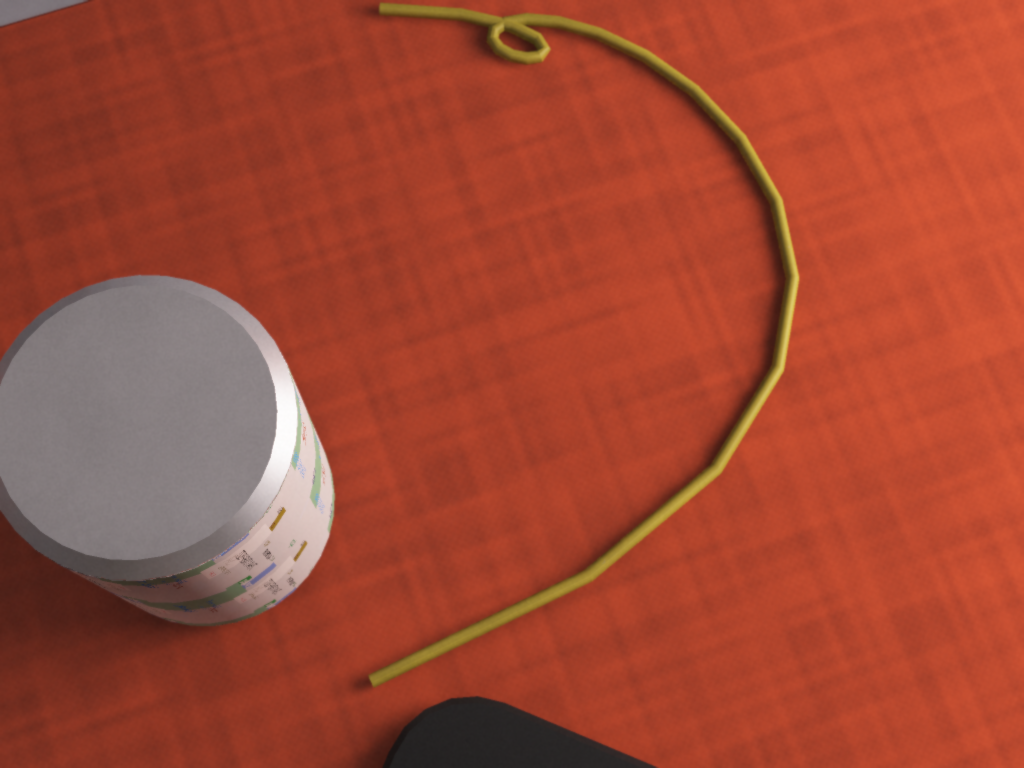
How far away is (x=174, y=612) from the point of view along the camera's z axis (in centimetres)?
39.8

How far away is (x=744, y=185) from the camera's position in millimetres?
480

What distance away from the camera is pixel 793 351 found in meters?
0.47

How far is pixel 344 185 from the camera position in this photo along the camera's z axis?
47.5cm

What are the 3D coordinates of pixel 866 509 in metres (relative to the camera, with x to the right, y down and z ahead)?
(0.110, 0.039, 0.452)

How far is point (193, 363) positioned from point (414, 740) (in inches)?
5.50

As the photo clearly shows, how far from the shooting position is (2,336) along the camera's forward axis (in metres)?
0.46

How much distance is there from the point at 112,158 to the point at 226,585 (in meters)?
0.17

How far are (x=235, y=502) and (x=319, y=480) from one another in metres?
0.06

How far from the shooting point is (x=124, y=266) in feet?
1.53

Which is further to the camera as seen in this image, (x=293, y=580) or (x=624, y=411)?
(x=624, y=411)

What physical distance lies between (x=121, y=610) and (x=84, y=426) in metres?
0.12

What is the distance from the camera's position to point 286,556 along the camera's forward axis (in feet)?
1.29

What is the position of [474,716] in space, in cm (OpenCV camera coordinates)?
(-1.1, 9.6, 42.3)

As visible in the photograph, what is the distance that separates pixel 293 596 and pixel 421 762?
0.208ft

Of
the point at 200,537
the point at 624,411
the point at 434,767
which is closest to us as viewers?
the point at 200,537

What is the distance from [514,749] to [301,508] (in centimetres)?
10.1

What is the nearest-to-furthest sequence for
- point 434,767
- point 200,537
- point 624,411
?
1. point 200,537
2. point 434,767
3. point 624,411

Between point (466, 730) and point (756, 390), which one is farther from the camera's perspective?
point (756, 390)

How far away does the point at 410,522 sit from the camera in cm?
44.7

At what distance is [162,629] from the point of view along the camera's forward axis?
0.44m

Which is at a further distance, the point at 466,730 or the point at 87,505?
the point at 466,730

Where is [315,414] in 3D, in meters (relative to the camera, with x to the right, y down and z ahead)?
(-0.061, 0.009, 0.455)
